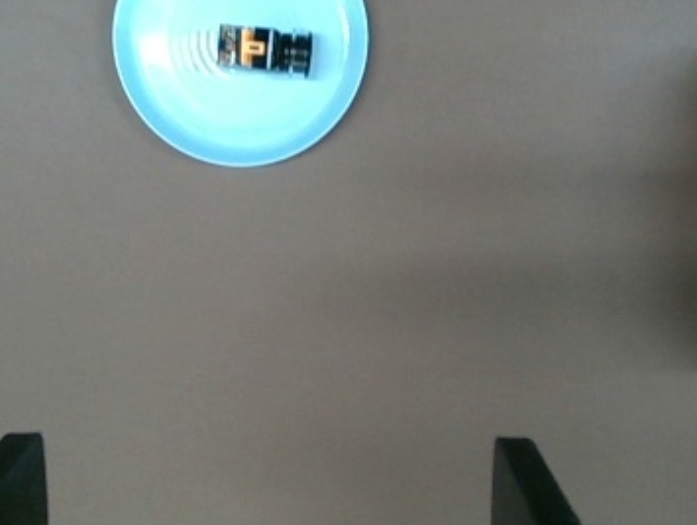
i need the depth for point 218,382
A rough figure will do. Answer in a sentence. From where the picture was taken, point 218,382 is about 24 inches away.
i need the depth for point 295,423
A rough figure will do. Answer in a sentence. From where the picture was taken, point 295,423 is about 24 inches away.
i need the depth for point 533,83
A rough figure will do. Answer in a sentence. From where the picture was taken, point 533,83 is about 23 inches away.
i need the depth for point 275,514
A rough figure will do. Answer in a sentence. From where the picture was taken, point 275,514 is about 25 inches away.
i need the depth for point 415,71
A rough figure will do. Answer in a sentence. From where the picture was taken, point 415,71 is about 22 inches away.
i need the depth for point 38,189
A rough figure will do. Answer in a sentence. From where the picture was taken, point 38,189 is about 22 inches away.
